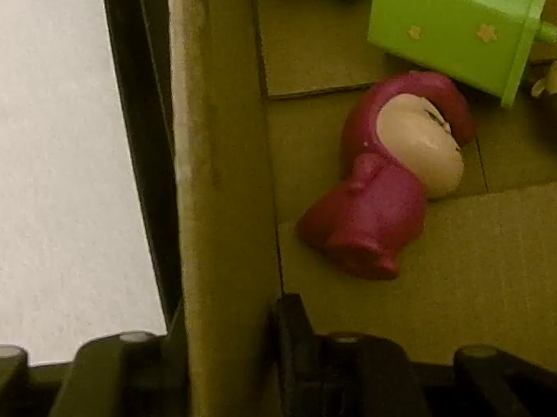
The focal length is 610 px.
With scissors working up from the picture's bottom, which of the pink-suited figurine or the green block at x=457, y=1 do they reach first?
the pink-suited figurine
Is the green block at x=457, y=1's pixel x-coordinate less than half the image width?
no
